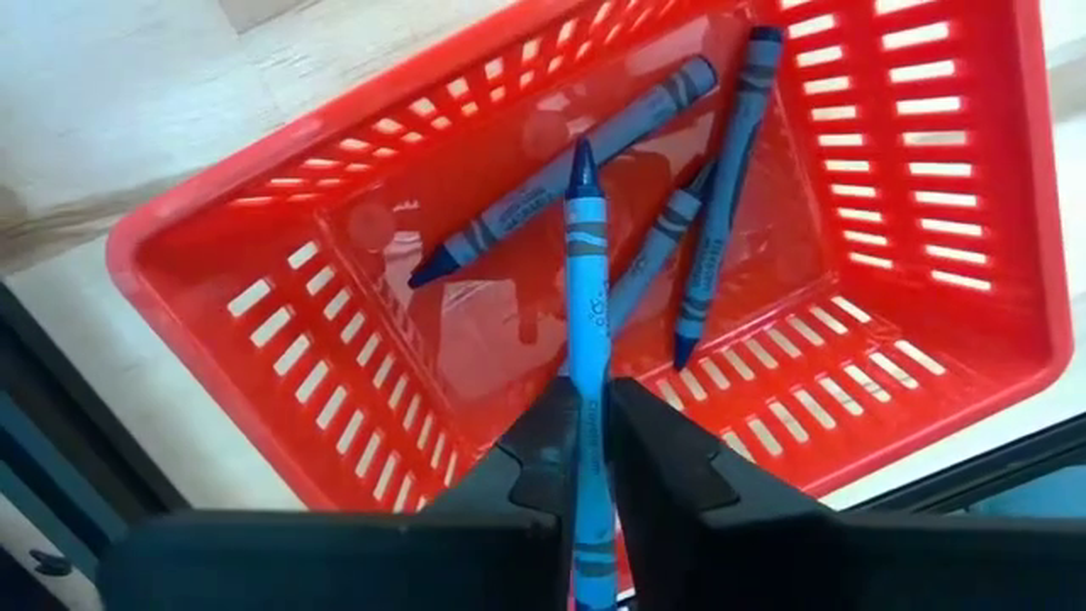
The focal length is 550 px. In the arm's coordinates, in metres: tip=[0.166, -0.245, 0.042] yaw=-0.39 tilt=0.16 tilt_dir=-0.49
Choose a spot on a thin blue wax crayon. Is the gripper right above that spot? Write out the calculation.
Thin blue wax crayon: at (584, 323)
Where the gripper would land: (553, 312)
Error right in the image ≈ -0.003 m
Error up in the image ≈ 0.018 m
Image right, in the arm's axes = (cos(yaw), sin(yaw)) = (cos(-0.39), sin(-0.39)) = (0.925, -0.380)
Image up, in the arm's axes = (-sin(yaw), cos(yaw)) = (0.380, 0.925)
Move = error right × image right + error up × image up = -0.003 × (0.925, -0.380) + 0.018 × (0.380, 0.925) = (0.004, 0.018) m
New position = tip + move = (0.166, -0.245) + (0.004, 0.018) = (0.170, -0.227) m
Distance to move = √(0.004² + 0.018²) = 0.018 m
Lined up (within 0.02 m)? 0.018 < 0.02, so yes
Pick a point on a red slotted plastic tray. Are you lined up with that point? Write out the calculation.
Red slotted plastic tray: at (883, 153)
Where the gripper would land: (553, 312)
Error right in the image ≈ 0.073 m
Error up in the image ≈ 0.045 m
Image right, in the arm's axes = (cos(yaw), sin(yaw)) = (cos(-0.39), sin(-0.39)) = (0.925, -0.380)
Image up, in the arm's axes = (-sin(yaw), cos(yaw)) = (0.380, 0.925)
Move = error right × image right + error up × image up = 0.073 × (0.925, -0.380) + 0.045 × (0.380, 0.925) = (0.085, 0.014) m
New position = tip + move = (0.166, -0.245) + (0.085, 0.014) = (0.251, -0.231) m
Distance to move = √(0.085² + 0.014²) = 0.086 m
Lined up (within 0.02 m)? 0.086 ≥ 0.02, so no
